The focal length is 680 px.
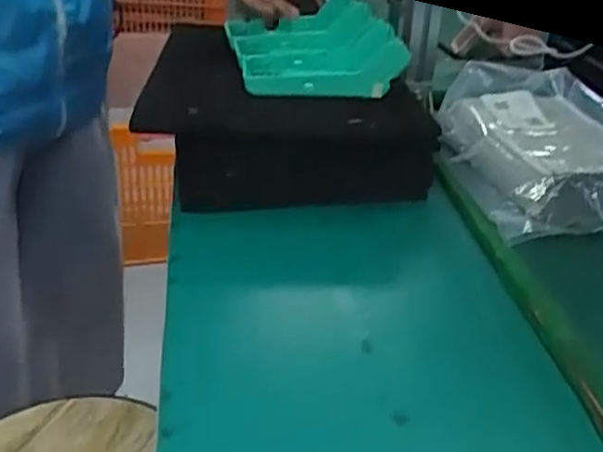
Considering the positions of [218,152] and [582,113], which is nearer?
[218,152]

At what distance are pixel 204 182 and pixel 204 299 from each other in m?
0.133

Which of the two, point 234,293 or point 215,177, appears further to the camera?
point 215,177

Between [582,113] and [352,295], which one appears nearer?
[352,295]

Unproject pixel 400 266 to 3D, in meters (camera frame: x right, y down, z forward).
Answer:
(0.091, 0.037, 0.623)

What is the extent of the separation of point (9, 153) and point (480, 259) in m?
0.541

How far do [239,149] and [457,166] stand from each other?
240 mm

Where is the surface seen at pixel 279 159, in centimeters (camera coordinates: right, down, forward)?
(-2.0, -6.2, 63.8)

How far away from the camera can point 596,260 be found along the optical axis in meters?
0.631

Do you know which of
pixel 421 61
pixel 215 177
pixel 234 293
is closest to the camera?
pixel 234 293

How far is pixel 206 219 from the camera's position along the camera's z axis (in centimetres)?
67.7

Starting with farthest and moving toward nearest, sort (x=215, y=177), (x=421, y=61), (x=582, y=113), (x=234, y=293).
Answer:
1. (x=421, y=61)
2. (x=582, y=113)
3. (x=215, y=177)
4. (x=234, y=293)

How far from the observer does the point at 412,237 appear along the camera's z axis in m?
0.633

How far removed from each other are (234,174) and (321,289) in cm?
13.8

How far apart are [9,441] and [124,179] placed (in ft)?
3.601

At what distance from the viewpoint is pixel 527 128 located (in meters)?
0.739

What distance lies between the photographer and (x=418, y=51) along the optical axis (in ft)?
2.727

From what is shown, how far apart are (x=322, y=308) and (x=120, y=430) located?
31.3 cm

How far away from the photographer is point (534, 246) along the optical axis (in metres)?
0.613

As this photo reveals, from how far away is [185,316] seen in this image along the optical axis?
561 mm

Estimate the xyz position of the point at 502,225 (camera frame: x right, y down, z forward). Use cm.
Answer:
(18.5, 0.0, 62.0)

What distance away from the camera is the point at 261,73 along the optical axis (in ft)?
2.571

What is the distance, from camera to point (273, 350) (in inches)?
23.88
